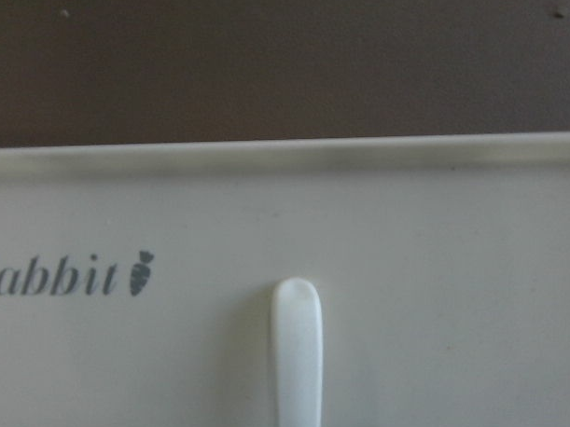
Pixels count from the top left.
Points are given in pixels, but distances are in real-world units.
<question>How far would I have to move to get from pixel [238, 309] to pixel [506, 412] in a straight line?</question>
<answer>10.2 centimetres or so.</answer>
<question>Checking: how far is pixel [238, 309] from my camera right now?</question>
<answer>Looks like 15.6 centimetres.</answer>
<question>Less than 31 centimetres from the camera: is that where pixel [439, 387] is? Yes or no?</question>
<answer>yes</answer>
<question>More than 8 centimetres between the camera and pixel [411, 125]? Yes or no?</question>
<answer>yes</answer>
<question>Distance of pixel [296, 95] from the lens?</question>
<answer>The camera is 15.2 centimetres from pixel [296, 95].</answer>
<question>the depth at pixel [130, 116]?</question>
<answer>Depth: 15.7 centimetres.</answer>
